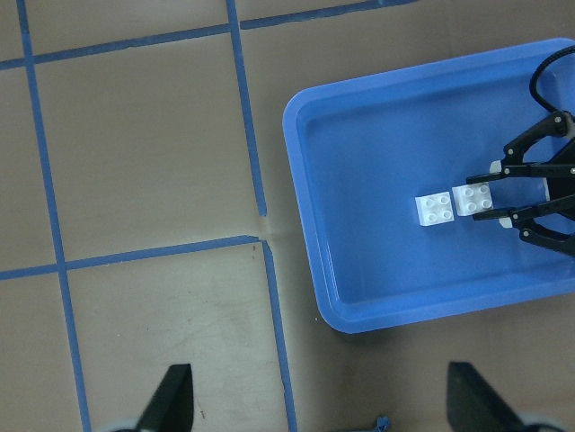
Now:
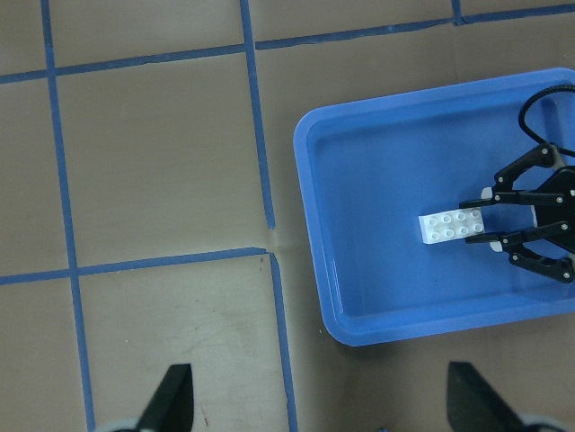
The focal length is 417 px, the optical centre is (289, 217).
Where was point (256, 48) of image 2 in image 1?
[241, 27]
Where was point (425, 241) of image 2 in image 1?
[422, 223]
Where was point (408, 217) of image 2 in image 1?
[404, 198]
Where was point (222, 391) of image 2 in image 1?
[218, 382]
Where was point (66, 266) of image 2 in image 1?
[54, 261]
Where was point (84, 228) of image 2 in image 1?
[70, 220]
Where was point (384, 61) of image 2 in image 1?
[375, 37]
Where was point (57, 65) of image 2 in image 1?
[34, 52]
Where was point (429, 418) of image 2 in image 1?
[431, 404]
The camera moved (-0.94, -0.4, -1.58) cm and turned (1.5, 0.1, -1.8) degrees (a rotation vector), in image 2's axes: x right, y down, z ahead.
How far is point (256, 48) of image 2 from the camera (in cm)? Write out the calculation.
In image 1: (241, 27)
Lens distortion: small
With the camera's turn undone = (241, 27) rotated by (-1.5, -0.1, 1.8) degrees = (247, 39)
Shift in x = 247 - 256 = -9 px, too small to triangulate
Estimated depth ≈ 49.2 cm
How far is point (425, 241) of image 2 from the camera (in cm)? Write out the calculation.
In image 1: (422, 223)
Lens distortion: small
With the camera's turn undone = (422, 223) rotated by (-1.5, -0.1, 1.8) degrees = (421, 238)
Shift in x = 421 - 425 = -4 px, too small to triangulate
Estimated depth ≈ 47.4 cm
